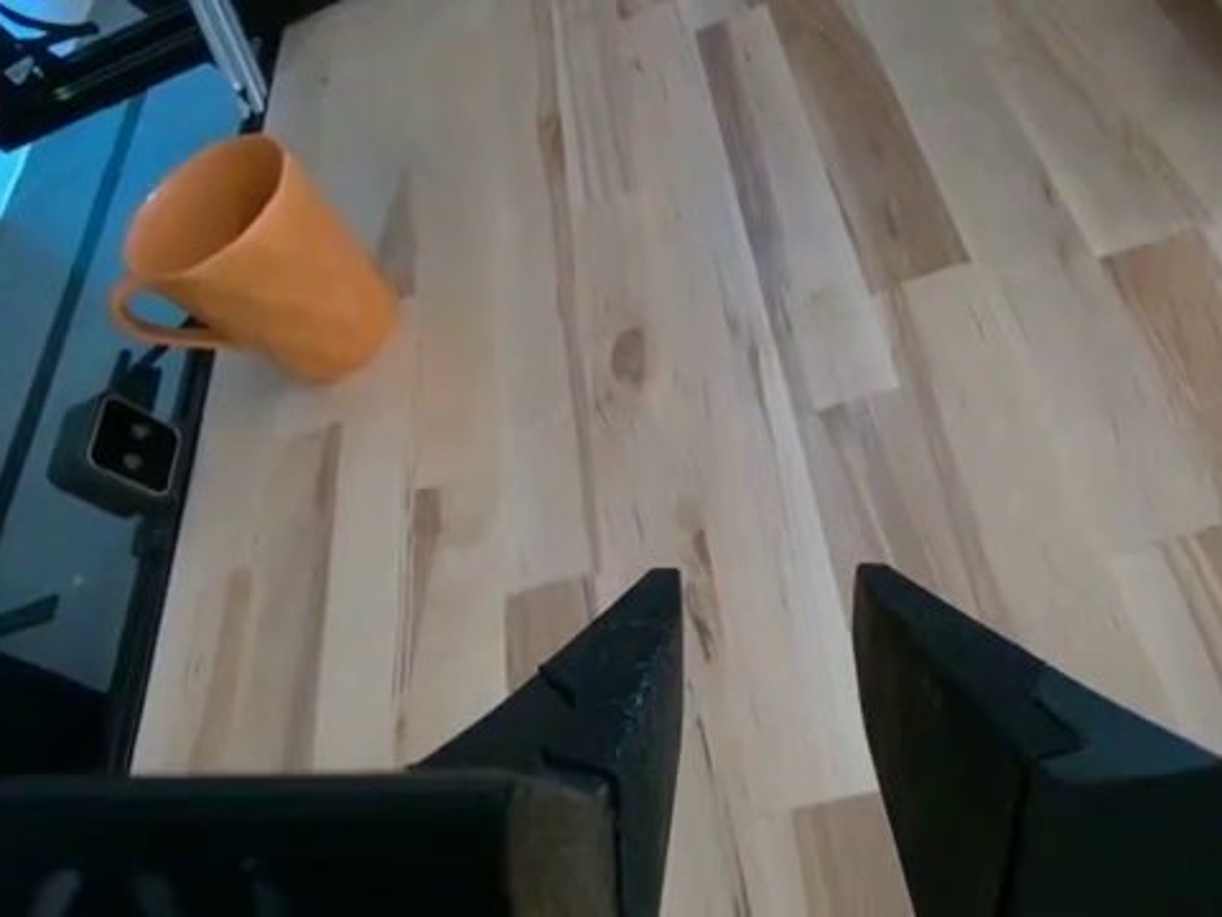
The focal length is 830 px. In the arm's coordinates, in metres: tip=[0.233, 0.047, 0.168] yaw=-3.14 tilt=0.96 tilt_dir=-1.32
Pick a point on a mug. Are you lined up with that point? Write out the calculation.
Mug: pixel (245, 250)
Spot straight below the gripper: (920, 812)
Offset right in the image: about -0.242 m
Offset up in the image: about 0.220 m
Image right, in the arm's axes = (cos(yaw), sin(yaw)) = (cos(-3.14), sin(-3.14)) = (-1.000, -0.002)
Image up, in the arm's axes = (-sin(yaw), cos(yaw)) = (0.002, -1.000)
Move = offset right * image right + offset up * image up = -0.242 * (-1.000, -0.002) + 0.220 * (0.002, -1.000) = (0.242, -0.220) m
Goal = tip + move = (0.233, 0.047) + (0.242, -0.220) = (0.475, -0.173) m
Length of the move = sqrt(0.242^2 + (-0.220)^2) = 0.327 m
Lined up (within 0.02 m)? 0.327 >= 0.02, so no
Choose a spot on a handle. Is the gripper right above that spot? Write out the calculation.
Handle: pixel (199, 340)
Spot straight below the gripper: (920, 812)
Offset right in the image: about -0.320 m
Offset up in the image: about 0.230 m
Image right, in the arm's axes = (cos(yaw), sin(yaw)) = (cos(-3.14), sin(-3.14)) = (-1.000, -0.002)
Image up, in the arm's axes = (-sin(yaw), cos(yaw)) = (0.002, -1.000)
Move = offset right * image right + offset up * image up = -0.320 * (-1.000, -0.002) + 0.230 * (0.002, -1.000) = (0.320, -0.229) m
Goal = tip + move = (0.233, 0.047) + (0.320, -0.229) = (0.553, -0.182) m
Length of the move = sqrt(0.320^2 + (-0.229)^2) = 0.393 m
Lined up (within 0.02 m)? 0.393 >= 0.02, so no
